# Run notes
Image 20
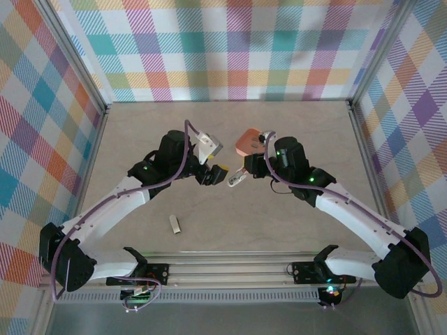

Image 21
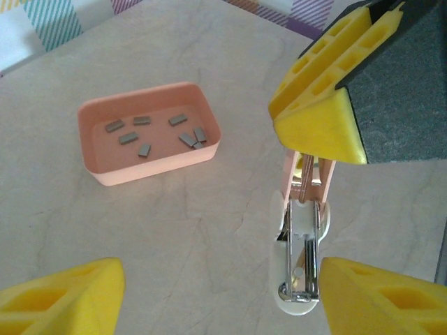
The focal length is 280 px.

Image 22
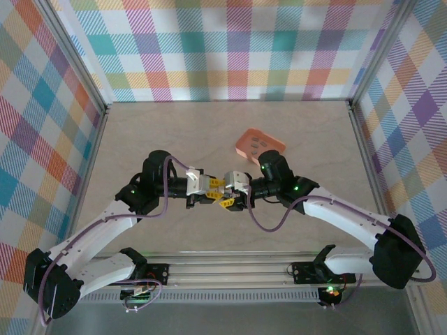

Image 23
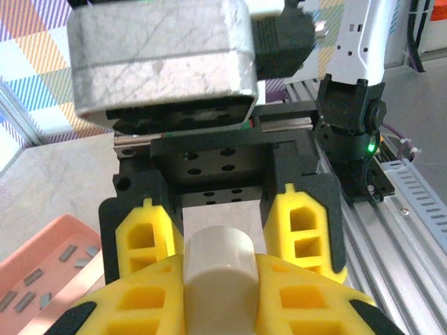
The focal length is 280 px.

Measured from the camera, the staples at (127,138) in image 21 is 0.405 m away.
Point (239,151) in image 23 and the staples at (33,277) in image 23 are 0.453 m apart.
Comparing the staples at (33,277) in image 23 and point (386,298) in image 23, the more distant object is the staples at (33,277) in image 23.
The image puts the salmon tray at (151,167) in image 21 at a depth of 0.358 m.
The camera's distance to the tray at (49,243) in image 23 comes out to 0.443 m.
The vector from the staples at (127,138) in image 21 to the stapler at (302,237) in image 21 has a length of 0.326 m.
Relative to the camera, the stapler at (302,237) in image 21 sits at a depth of 0.146 m.
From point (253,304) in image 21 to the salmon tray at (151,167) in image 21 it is 0.206 m.
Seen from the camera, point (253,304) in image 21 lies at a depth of 0.306 m.
